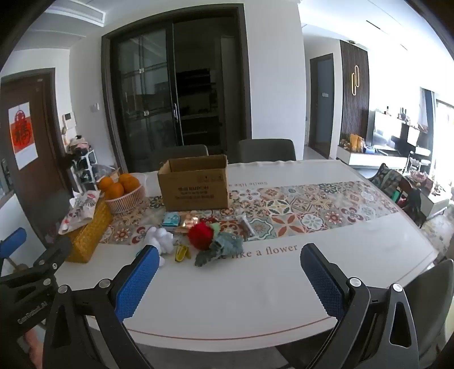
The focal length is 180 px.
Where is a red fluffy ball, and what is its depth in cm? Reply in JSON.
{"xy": [201, 235], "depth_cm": 44.4}
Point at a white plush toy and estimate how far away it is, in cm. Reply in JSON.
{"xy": [158, 237], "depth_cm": 43.0}
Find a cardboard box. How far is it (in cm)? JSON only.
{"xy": [191, 183], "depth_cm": 55.9}
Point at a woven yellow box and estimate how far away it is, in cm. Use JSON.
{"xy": [85, 237], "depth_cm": 40.7}
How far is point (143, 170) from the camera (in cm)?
194.0
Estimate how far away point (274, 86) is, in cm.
144.0
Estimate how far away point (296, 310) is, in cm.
28.9
